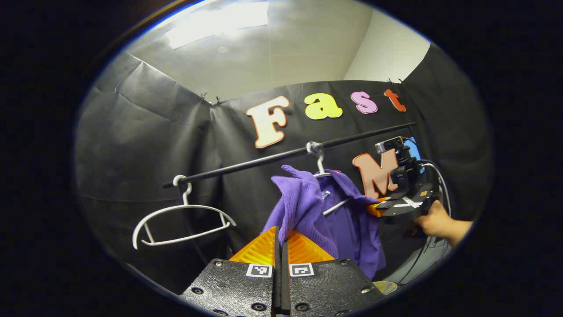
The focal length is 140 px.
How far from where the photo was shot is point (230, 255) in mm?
536

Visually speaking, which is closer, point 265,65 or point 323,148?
point 323,148

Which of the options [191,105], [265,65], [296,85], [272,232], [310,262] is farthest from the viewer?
[265,65]

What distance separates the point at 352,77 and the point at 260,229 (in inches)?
88.40

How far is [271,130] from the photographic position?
75.9 cm

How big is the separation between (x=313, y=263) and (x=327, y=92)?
98.8 cm

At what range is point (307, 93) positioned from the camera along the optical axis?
2.676ft

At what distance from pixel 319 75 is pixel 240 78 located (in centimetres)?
111.1

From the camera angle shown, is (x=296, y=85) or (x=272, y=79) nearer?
(x=296, y=85)

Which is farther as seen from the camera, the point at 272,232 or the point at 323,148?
the point at 323,148

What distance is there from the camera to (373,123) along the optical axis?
0.71 meters

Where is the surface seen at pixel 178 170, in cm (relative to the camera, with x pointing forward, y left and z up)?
(42.8, 38.4, -4.2)

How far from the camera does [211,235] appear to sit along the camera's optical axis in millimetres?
493

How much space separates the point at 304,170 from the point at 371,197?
0.39 meters

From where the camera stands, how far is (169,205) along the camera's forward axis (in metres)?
0.32

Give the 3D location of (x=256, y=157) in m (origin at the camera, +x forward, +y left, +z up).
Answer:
(0.739, 0.130, 0.017)

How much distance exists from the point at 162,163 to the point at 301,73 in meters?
2.01

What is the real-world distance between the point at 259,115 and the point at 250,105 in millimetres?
142

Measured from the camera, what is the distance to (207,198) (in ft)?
1.76

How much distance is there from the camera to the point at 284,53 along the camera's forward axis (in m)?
1.26

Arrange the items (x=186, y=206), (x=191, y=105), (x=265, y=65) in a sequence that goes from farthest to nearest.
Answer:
1. (x=265, y=65)
2. (x=191, y=105)
3. (x=186, y=206)

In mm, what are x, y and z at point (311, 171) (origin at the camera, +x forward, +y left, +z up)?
(684, -150, -63)

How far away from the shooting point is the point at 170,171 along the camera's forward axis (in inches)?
15.22
